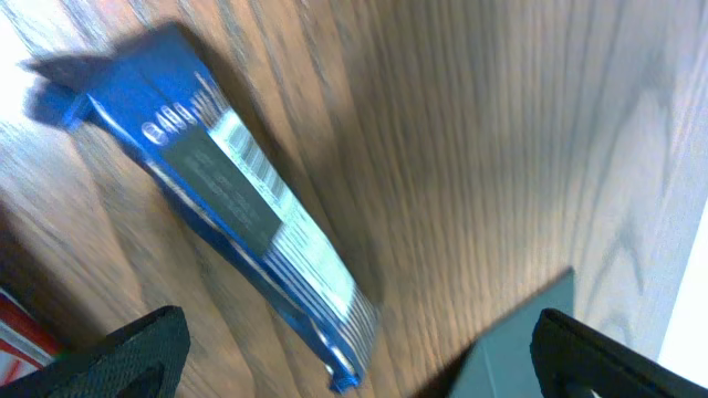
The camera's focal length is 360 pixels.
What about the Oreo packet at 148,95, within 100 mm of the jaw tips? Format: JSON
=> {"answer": true}
